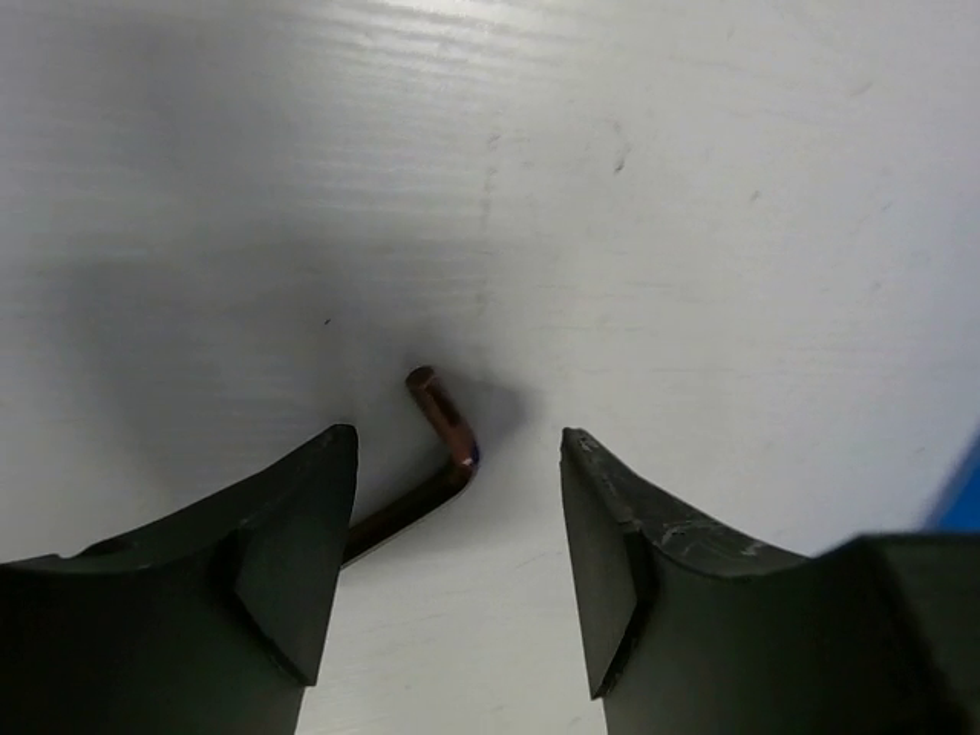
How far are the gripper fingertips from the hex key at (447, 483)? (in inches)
0.9
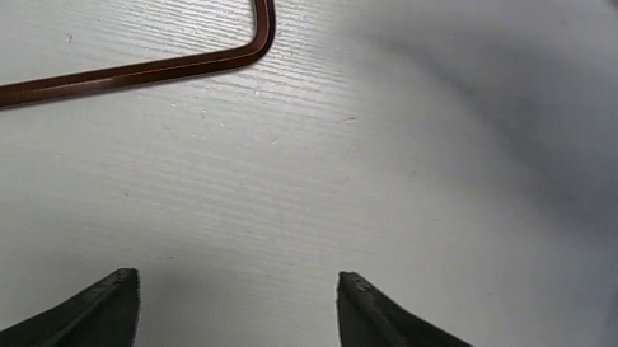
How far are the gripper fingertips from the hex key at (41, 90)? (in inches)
6.4
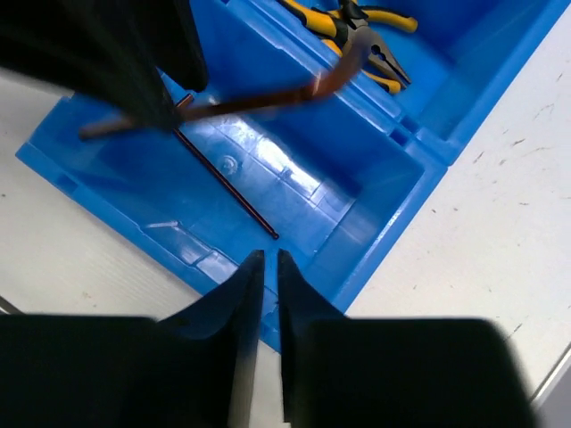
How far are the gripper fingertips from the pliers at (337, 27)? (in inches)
9.2
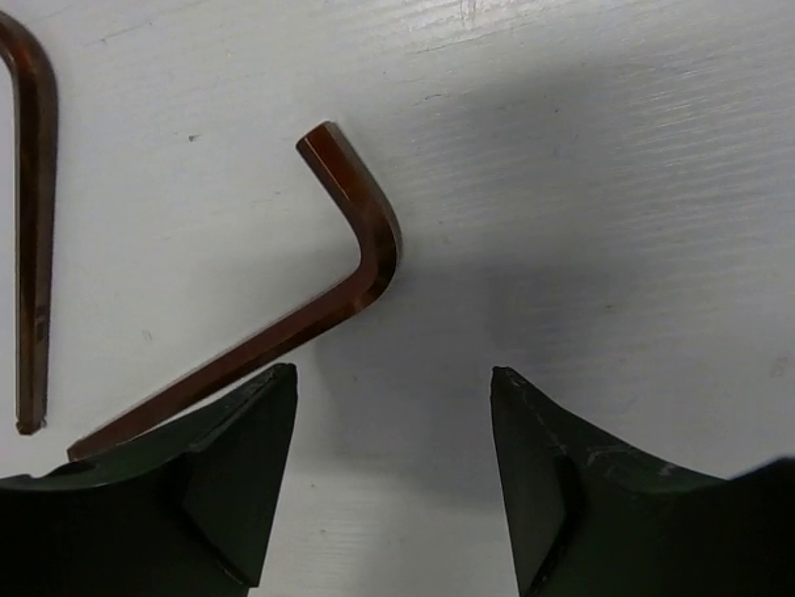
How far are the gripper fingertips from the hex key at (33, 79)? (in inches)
5.0
